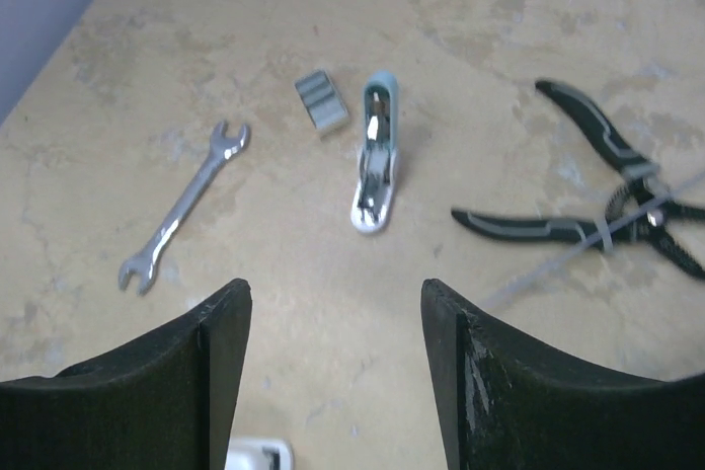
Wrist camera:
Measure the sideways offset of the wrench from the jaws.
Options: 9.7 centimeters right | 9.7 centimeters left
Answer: 9.7 centimeters left
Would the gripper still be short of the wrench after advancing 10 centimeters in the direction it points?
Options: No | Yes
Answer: Yes
